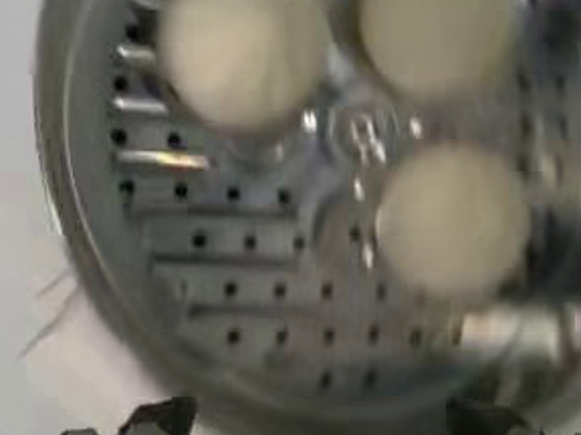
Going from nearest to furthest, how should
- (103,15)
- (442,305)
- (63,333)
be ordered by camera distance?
(63,333) < (103,15) < (442,305)

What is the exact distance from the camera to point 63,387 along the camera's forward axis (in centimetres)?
25.0

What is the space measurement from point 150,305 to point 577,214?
0.764 feet

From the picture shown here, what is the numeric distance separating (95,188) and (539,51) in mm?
238

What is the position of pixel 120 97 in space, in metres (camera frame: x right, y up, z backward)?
(-0.076, 0.053, -0.299)

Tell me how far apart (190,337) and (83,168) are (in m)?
0.093

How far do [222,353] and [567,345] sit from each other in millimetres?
167

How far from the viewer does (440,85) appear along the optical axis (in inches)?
12.24

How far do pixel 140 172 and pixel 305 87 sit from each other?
85 millimetres

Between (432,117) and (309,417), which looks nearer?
(309,417)

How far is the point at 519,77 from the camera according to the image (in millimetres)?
352

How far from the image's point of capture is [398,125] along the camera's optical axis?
336 millimetres

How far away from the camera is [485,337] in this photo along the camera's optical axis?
0.355m

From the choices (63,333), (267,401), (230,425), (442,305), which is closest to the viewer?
(63,333)

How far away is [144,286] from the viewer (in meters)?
0.305

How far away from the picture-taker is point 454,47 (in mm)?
300

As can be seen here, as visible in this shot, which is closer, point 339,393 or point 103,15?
point 103,15

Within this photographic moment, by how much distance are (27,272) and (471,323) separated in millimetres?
279

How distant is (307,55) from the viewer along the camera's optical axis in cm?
27.8

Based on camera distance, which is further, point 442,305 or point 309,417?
point 442,305

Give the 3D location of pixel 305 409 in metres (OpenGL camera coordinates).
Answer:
(0.007, -0.096, -0.323)

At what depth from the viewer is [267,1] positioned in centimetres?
27.1

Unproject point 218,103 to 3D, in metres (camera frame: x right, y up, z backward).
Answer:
(-0.030, 0.047, -0.277)
